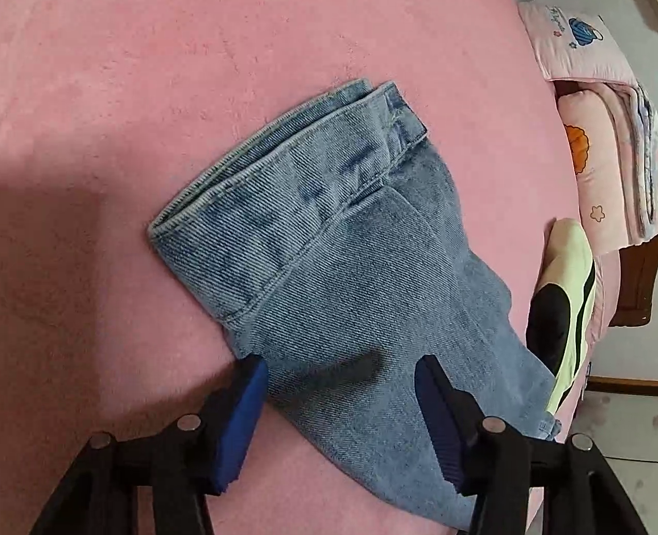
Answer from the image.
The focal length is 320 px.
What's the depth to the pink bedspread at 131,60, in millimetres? The camera is 81 millimetres from the pink bedspread at 131,60.
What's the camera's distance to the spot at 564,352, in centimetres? 31.6 centimetres or so.
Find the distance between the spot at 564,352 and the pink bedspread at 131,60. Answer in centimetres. Around 47.9 centimetres, point to point.
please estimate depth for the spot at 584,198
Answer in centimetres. That's 88.2 centimetres.
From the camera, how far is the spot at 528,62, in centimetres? It's about 55.5 centimetres away.
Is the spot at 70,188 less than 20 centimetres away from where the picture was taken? Yes
